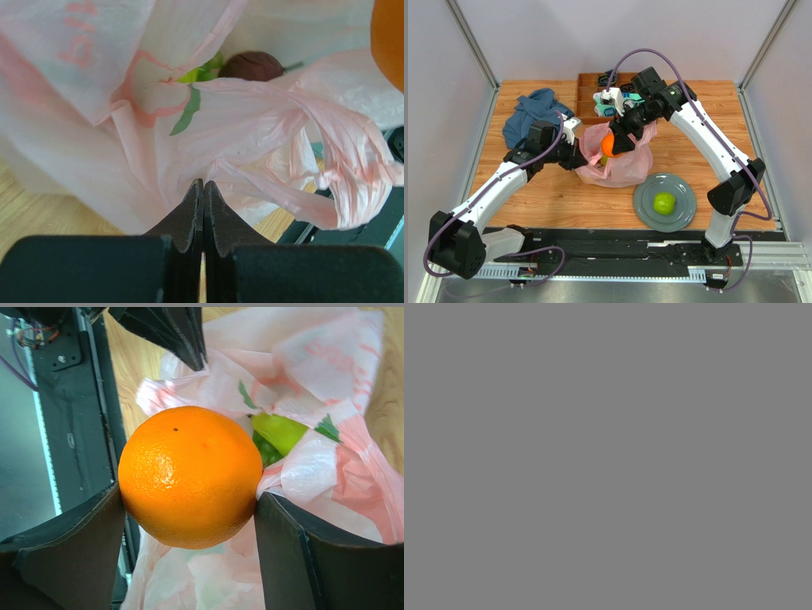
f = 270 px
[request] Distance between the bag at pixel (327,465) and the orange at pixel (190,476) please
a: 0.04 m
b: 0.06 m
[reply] b
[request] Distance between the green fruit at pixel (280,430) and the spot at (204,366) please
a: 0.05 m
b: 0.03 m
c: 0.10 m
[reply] c
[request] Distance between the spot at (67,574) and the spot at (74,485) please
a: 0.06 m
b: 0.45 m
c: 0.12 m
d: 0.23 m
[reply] b
